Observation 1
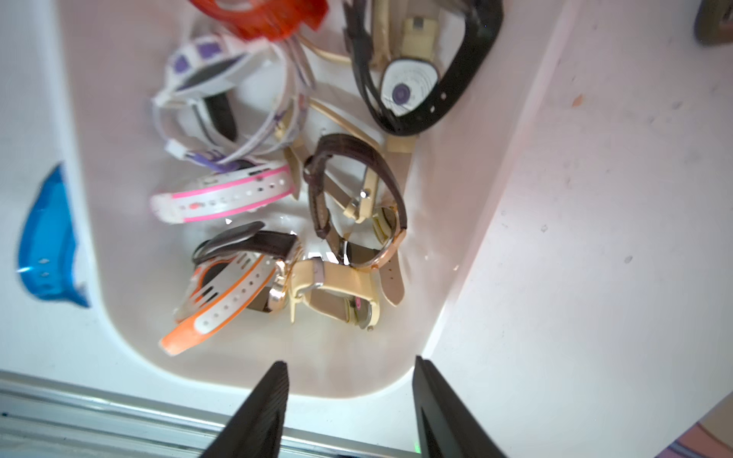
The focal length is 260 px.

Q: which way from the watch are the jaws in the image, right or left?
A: right
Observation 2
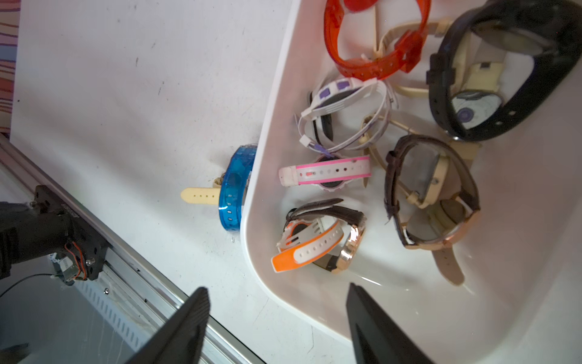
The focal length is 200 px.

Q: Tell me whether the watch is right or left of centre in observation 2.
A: right
